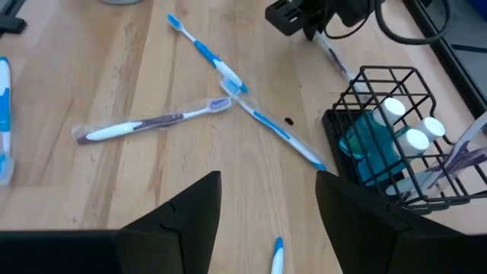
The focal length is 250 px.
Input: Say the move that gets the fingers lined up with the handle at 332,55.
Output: Needs 14.0 cm to the right and 4.2 cm up to point at the handle at 332,55.
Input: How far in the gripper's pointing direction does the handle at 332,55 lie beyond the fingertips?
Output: Roughly 34.8 cm.
